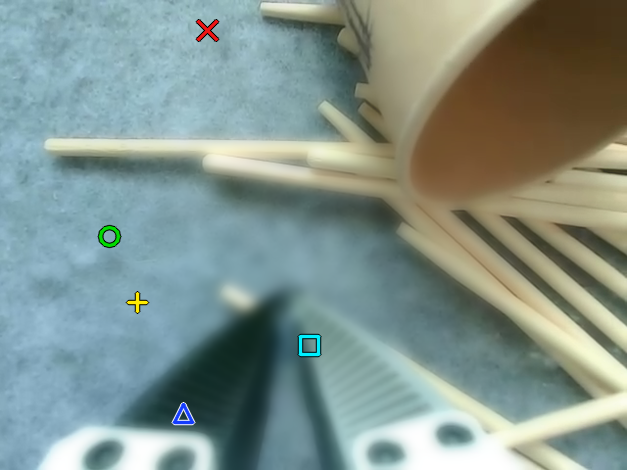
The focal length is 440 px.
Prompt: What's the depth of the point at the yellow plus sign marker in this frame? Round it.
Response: 14 cm

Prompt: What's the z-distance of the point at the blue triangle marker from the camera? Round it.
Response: 9 cm

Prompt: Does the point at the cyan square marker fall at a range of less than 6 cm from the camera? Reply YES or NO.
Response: NO

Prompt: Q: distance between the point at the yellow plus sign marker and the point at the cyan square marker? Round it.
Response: 6 cm

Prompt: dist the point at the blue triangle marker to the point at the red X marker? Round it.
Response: 12 cm

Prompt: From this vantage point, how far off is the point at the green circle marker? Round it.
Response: 14 cm

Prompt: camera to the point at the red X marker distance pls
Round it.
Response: 15 cm

